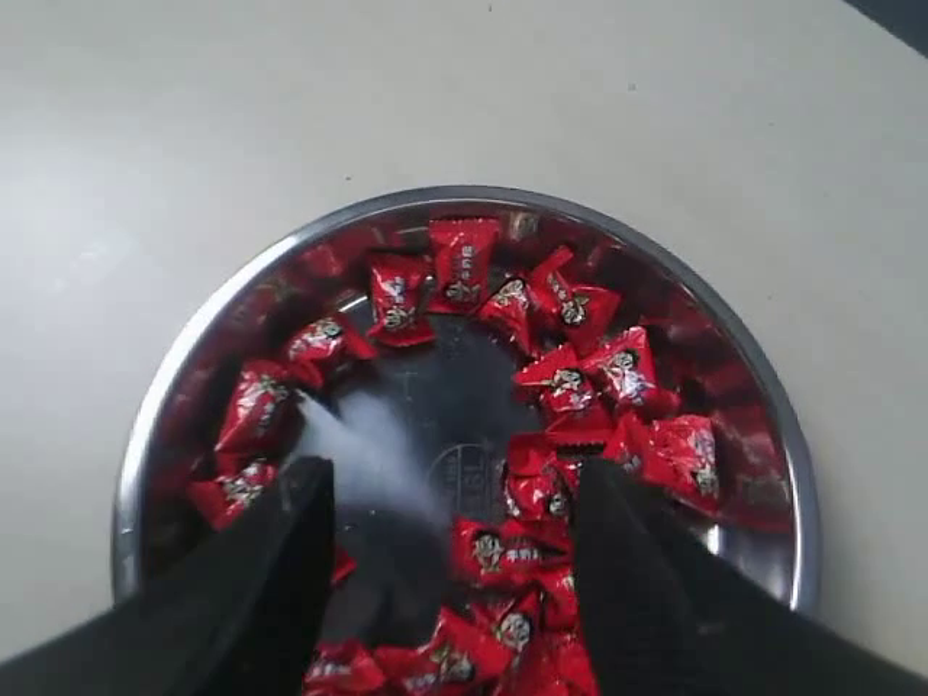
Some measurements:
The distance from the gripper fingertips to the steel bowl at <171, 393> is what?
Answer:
I estimate 160mm.
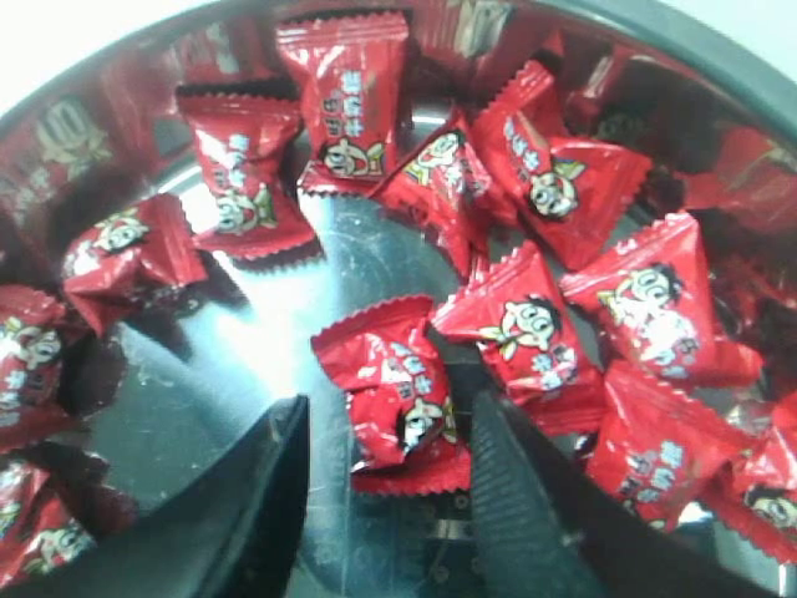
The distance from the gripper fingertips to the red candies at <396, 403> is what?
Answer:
I estimate 10mm.
